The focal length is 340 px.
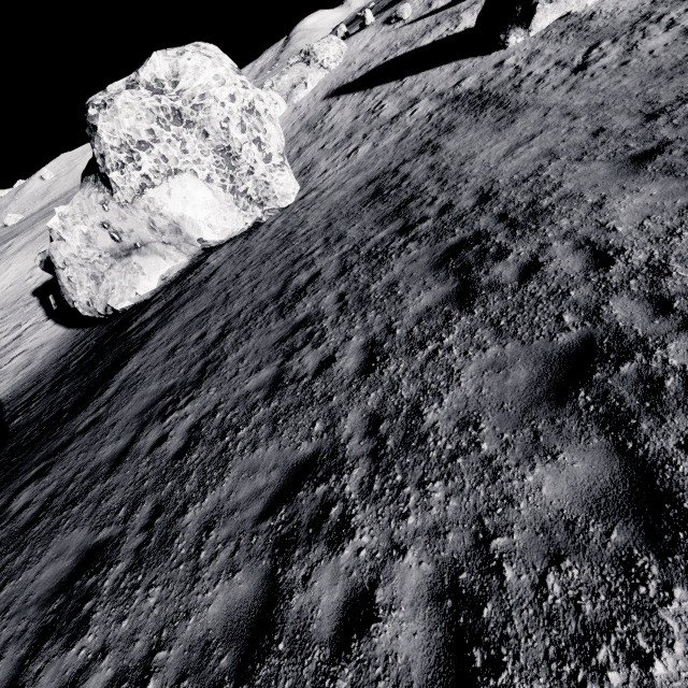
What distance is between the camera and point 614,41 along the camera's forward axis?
13.5 metres

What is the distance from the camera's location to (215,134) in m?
14.2

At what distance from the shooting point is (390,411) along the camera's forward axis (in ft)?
17.1

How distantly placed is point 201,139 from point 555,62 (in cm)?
1526

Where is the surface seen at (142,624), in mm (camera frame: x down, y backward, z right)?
(3631, -4461, -2614)

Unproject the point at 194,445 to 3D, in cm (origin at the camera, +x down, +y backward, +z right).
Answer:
(202, -684, -298)

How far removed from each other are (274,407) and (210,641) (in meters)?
3.41

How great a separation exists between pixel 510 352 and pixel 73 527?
28.1ft

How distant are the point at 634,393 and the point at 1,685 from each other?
9030mm

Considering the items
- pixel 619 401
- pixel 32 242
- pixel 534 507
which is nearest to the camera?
pixel 534 507

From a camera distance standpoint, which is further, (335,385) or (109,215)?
(109,215)

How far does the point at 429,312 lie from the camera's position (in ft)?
21.4

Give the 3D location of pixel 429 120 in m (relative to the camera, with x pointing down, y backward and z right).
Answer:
(-10.68, -16.47, 4.09)

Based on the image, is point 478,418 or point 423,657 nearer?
point 423,657

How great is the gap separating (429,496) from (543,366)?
2305mm

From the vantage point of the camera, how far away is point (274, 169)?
15883mm

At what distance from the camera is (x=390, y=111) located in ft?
67.7

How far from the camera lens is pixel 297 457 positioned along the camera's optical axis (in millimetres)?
5367

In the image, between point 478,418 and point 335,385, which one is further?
point 335,385

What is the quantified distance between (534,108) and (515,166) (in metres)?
4.73

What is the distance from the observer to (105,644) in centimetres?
448

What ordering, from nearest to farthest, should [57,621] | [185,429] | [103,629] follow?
1. [103,629]
2. [57,621]
3. [185,429]

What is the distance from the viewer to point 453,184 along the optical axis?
10.4 metres
